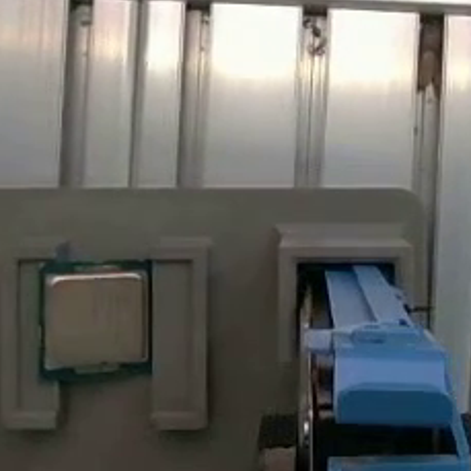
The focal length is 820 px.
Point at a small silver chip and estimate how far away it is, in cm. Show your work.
Pixel: (93, 307)
Edge pixels: (44, 321), (148, 316)
Span in pixels = sqrt((148 - 44)^2 + (321 - 316)^2) = 104 px
Actual span: about 3.2 cm
Distance from the camera = focal length * actual span / span in pixels = 820 * 3.2 / 104 = 25.2 cm
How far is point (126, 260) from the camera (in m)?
0.265
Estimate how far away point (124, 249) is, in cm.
26.6
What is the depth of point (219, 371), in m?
0.266
